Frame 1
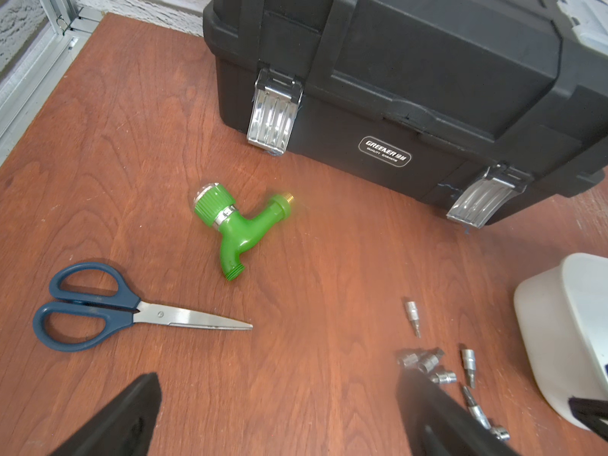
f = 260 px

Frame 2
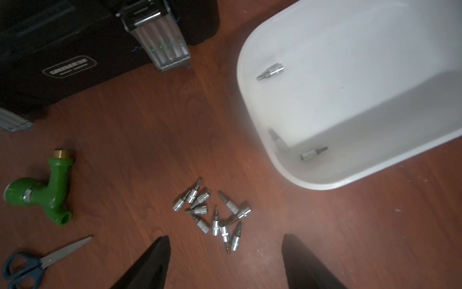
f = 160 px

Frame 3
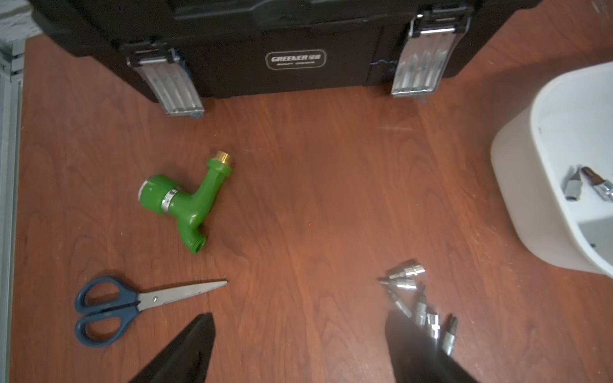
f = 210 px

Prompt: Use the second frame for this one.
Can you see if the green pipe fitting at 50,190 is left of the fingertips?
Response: yes

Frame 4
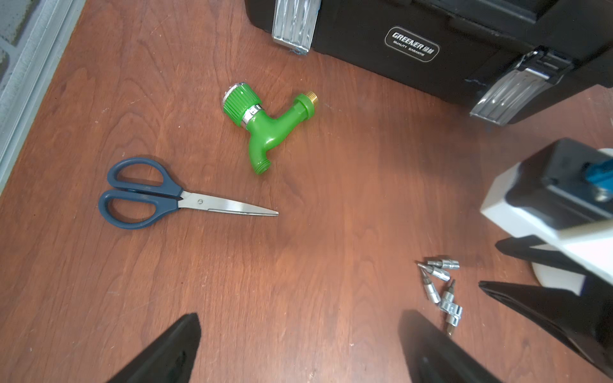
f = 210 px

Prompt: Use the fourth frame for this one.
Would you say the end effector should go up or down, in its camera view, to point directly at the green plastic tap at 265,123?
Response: up

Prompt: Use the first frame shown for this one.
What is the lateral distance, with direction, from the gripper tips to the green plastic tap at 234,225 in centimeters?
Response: left by 4.6 centimeters

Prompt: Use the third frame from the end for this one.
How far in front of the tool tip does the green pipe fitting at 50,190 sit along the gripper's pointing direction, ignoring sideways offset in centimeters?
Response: 12.8 centimeters

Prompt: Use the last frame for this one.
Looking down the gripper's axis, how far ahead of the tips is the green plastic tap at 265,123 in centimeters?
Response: 17.1 centimeters

